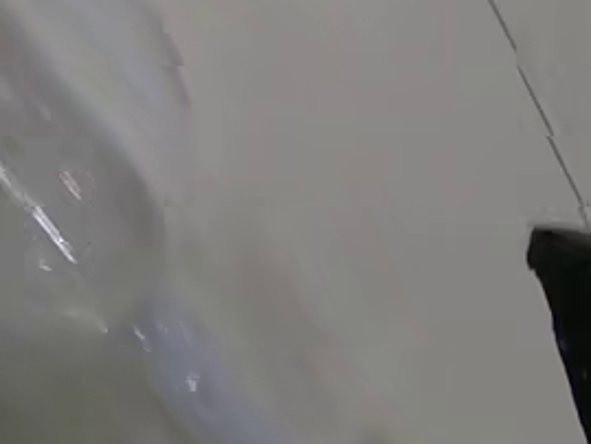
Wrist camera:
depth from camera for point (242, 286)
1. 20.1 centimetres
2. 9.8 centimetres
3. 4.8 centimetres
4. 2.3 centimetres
1. 20.1 centimetres
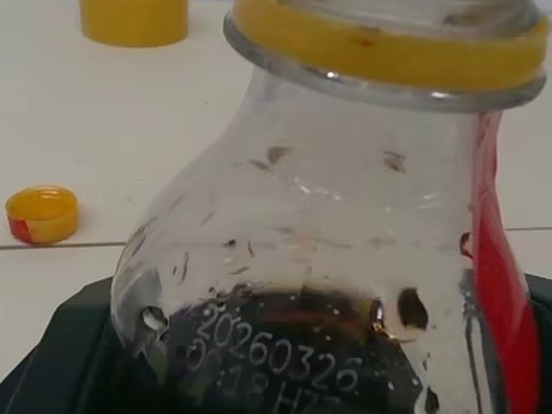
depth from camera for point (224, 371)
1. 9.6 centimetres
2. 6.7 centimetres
2. 6.7 centimetres
